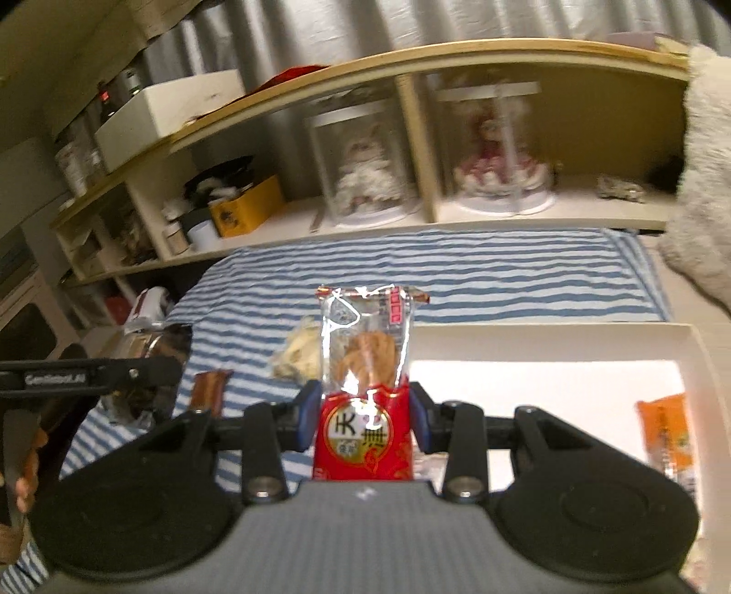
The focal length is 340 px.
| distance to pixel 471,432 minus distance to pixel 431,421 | -0.8 in |
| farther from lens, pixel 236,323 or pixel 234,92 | pixel 234,92 |
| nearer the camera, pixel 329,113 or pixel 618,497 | pixel 618,497 |
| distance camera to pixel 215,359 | 16.9 in |
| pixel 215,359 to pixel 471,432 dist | 16.5 in |
